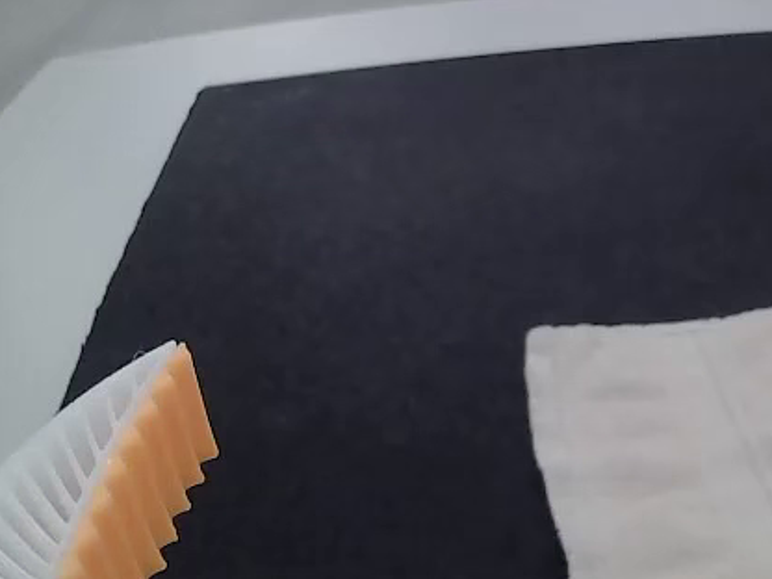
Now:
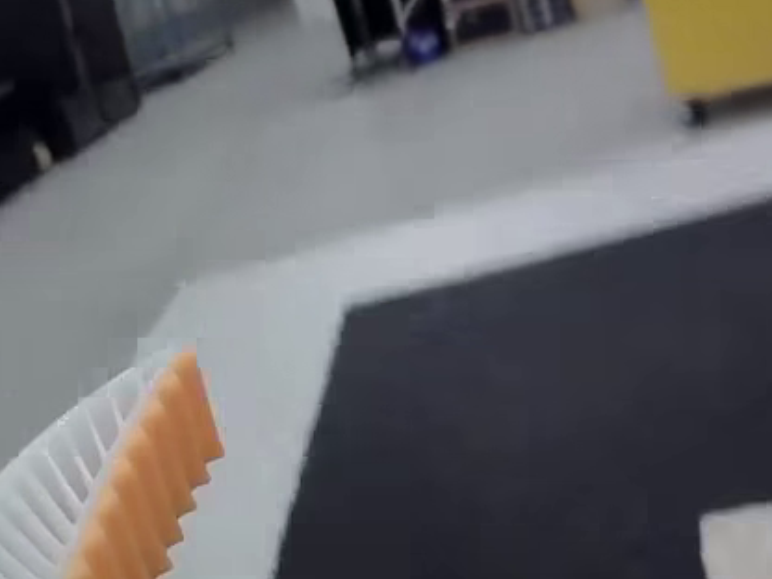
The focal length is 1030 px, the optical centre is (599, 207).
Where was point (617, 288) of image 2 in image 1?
[473, 100]
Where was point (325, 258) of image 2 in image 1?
[190, 45]
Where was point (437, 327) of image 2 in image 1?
[287, 116]
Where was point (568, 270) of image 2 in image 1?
[427, 78]
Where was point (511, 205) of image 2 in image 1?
[381, 13]
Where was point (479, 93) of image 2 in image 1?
out of view
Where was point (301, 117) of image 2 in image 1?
out of view
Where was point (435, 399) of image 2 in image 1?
[273, 184]
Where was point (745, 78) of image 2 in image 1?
out of view
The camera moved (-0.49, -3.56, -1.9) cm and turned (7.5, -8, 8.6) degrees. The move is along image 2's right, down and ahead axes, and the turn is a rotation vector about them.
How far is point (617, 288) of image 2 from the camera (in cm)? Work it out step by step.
In image 1: (473, 100)
Lens distortion: small
Without the rotation = (473, 100) rotated by (-7.5, 8, -8.6) degrees = (613, 244)
Parallax in y = 244 − 288 = -44 px
Pixels from centre = 244 − 207 = 37 px
Depth = (focal length × move down − pixels from centre × move ahead) ÷ parallax = (1030 × (-3.56) − 37 × (-1.9)) ÷ (-44) = (-3666.8 − (-70.3)) ÷ (-44) = -3596.5 ÷ (-44) = 81.7 cm
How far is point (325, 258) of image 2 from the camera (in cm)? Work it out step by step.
In image 1: (190, 45)
Lens distortion: too large to triangulate
Depth by eye ≈ 105.1 cm
